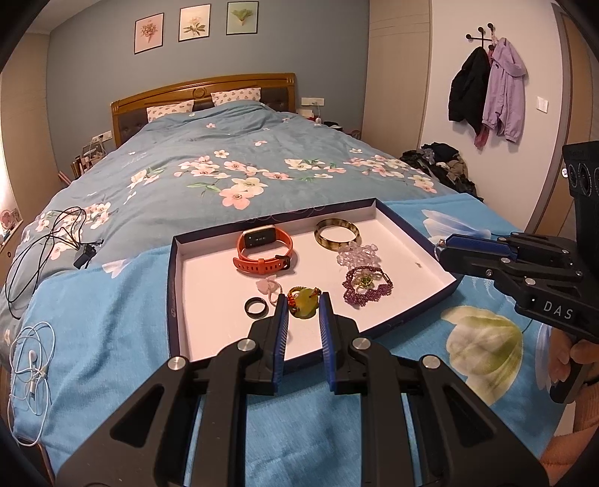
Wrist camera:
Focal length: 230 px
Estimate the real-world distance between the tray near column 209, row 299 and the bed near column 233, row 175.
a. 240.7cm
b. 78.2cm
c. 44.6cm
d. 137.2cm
c. 44.6cm
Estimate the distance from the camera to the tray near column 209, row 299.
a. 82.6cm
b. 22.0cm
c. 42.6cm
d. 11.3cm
b. 22.0cm
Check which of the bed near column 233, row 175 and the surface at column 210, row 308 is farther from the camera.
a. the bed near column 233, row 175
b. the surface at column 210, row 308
a. the bed near column 233, row 175
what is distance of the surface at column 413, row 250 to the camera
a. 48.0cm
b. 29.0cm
b. 29.0cm
